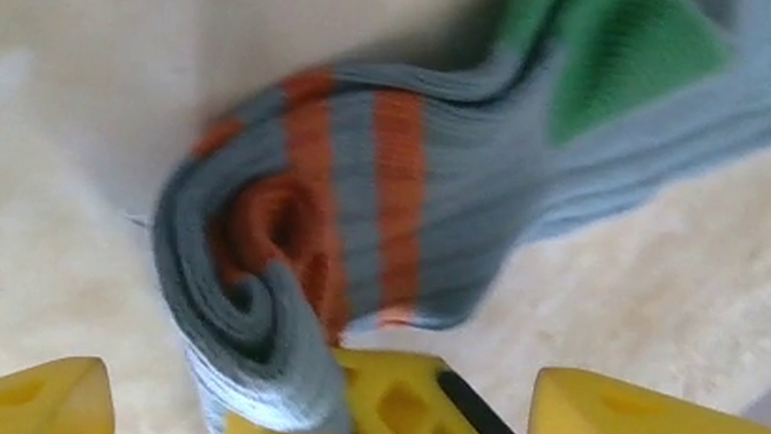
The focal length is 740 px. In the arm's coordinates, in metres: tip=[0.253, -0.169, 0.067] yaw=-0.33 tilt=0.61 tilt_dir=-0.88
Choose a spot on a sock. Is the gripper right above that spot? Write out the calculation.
Sock: pixel (368, 193)
Going straight down, the gripper lands at: (161, 140)
Error right in the image: about 0.038 m
Error up in the image: about -0.024 m
Image right, in the arm's axes = (cos(yaw), sin(yaw)) = (cos(-0.33), sin(-0.33)) = (0.946, -0.324)
Image up, in the arm's axes = (-sin(yaw), cos(yaw)) = (0.324, 0.946)
Move = error right * image right + error up * image up = 0.038 * (0.946, -0.324) + (-0.024) * (0.324, 0.946) = (0.028, -0.035) m
New position = tip + move = (0.253, -0.169) + (0.028, -0.035) = (0.281, -0.204) m
Length of the move = sqrt(0.028^2 + (-0.035)^2) = 0.045 m
Lined up (within 0.02 m)? 0.045 >= 0.02, so no
